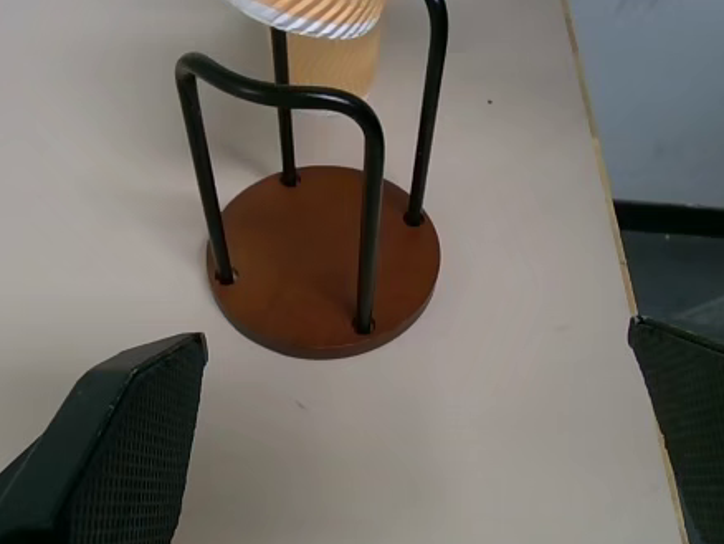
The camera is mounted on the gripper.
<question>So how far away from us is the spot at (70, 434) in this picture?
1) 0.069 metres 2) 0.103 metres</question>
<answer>1</answer>
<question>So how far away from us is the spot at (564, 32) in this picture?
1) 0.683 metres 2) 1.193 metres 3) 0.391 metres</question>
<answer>3</answer>
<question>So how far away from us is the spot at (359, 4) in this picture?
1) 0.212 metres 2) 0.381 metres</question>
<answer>1</answer>
